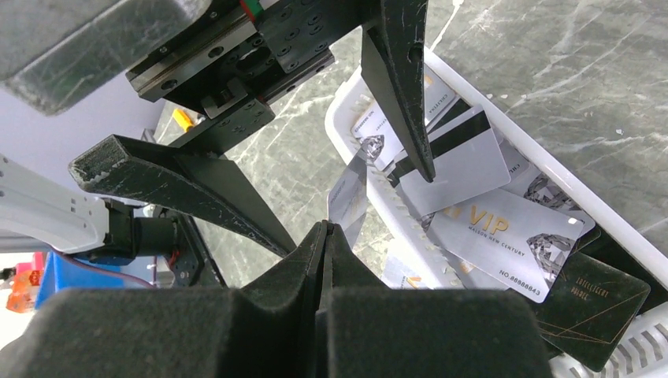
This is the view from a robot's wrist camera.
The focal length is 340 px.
(1) Quick one: the point at x=447, y=19 or the point at x=187, y=162, which is farther out from the camera?
Solution: point at x=447, y=19
(2) Quick one: the point at x=271, y=161 or the point at x=354, y=111, which is farther out from the camera?
Solution: point at x=271, y=161
(3) Quick one: the point at x=220, y=155 or the point at x=72, y=255, which is farther out from the camera?
Solution: point at x=72, y=255
